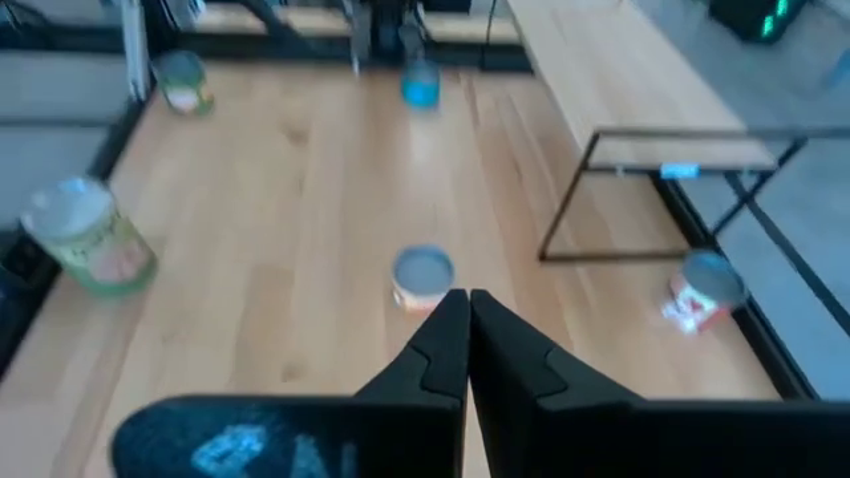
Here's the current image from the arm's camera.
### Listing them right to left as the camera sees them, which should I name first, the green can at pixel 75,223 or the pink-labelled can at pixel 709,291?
the pink-labelled can

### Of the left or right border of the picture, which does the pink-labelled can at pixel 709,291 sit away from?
left

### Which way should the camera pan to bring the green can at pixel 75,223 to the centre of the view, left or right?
left

